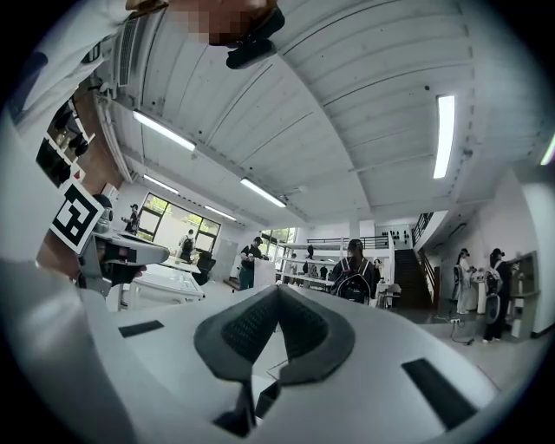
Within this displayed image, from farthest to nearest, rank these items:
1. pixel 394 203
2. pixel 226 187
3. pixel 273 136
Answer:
pixel 226 187 → pixel 394 203 → pixel 273 136

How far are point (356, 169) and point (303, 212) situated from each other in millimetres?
2140

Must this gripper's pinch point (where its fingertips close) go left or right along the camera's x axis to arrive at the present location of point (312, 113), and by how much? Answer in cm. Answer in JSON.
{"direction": "right", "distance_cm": 41.4}

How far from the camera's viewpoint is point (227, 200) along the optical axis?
13.093 feet

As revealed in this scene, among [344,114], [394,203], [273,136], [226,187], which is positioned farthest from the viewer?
[226,187]

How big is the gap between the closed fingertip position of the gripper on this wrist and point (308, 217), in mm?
4012

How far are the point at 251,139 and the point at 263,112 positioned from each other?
1.690 ft

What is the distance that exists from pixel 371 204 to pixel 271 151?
2524mm

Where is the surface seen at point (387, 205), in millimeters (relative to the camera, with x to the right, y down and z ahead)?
(2539, -374, 2583)

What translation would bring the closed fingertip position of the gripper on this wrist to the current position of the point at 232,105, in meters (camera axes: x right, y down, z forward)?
(-0.622, -1.603, 1.256)

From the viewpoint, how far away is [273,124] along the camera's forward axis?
1587 millimetres

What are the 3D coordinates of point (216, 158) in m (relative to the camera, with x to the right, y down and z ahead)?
(-1.198, -1.185, 2.199)

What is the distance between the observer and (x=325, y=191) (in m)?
2.707

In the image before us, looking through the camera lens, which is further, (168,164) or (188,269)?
(168,164)

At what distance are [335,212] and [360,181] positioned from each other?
5.041ft

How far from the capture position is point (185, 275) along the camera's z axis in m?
1.185

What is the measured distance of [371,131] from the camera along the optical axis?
132.3 centimetres

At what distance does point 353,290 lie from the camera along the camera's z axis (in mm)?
1052

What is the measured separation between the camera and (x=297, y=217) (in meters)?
3.758

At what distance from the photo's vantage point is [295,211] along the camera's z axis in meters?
3.682

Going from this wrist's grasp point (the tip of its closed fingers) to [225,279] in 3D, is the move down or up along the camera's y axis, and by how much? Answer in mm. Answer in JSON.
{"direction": "down", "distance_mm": 2317}

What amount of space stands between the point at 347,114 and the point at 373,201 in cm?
211.2

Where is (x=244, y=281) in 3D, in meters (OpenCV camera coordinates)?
(-0.799, 1.391, 2.800)

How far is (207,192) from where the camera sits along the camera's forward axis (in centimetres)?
361.8

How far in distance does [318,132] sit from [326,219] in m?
2.478

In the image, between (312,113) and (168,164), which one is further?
(168,164)

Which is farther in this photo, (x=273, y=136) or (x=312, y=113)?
(x=273, y=136)
